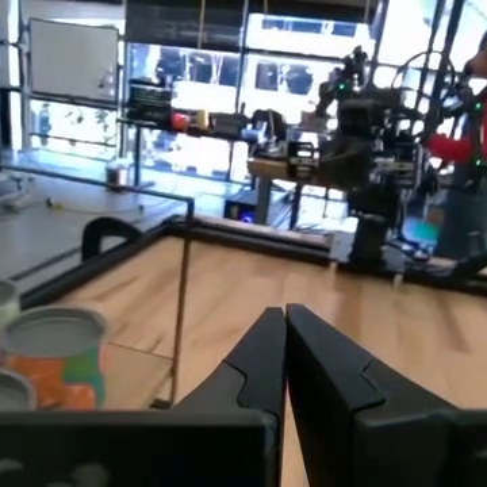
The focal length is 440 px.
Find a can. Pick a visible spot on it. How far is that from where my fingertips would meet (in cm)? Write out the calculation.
Where the fingertips would meet: pixel (282, 325), depth ≈ 11.0 cm
Can: pixel (53, 338), depth ≈ 27.0 cm
Ahead = object depth − fingertip depth = 27.0 − 11.0 = 16.0 cm
Right of the fingertips ≈ -12.7 cm
Down from the fingertips ≈ 3.7 cm
Total distance = √(ahead² + right² + down²) = √(16.0² + (-12.7)² + 3.7²) = 20.8 cm
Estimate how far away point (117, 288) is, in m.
0.58
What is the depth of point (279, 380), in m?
0.07
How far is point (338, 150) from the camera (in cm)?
57.2
